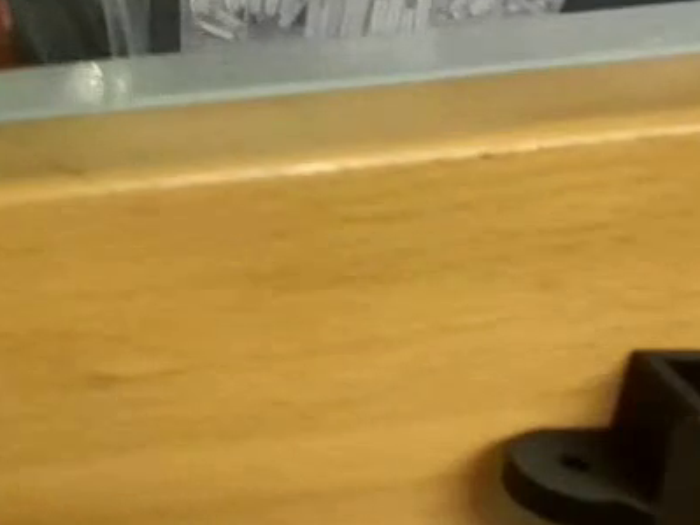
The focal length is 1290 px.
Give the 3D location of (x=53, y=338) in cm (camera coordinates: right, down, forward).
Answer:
(-5.4, 1.4, 22.9)

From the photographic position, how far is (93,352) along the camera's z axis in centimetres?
23.3

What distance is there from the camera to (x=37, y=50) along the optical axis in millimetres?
315

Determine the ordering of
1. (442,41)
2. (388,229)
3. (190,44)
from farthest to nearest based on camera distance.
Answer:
(190,44)
(442,41)
(388,229)

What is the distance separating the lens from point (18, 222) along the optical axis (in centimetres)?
21.8

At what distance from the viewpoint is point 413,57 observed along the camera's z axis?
28.4 cm

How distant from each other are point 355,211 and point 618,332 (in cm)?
6.1

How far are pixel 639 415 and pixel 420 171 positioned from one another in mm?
68

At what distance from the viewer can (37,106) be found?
0.256 m

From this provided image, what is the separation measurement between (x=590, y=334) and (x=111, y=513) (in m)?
0.098

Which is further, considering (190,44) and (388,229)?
(190,44)

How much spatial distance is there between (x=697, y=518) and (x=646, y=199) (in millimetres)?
97

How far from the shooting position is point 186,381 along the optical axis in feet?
0.790

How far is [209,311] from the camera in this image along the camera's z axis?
0.236m

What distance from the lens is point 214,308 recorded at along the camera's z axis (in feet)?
0.774

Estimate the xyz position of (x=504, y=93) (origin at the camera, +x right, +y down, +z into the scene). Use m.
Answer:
(0.028, -0.032, 0.259)

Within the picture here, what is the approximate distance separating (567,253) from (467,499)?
0.055m

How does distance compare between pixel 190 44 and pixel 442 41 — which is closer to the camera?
pixel 442 41

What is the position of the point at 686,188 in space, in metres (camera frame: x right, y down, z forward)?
(0.059, -0.013, 0.253)

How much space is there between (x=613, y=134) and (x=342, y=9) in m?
0.119

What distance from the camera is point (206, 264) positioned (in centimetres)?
23.2

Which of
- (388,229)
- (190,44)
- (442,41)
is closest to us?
(388,229)
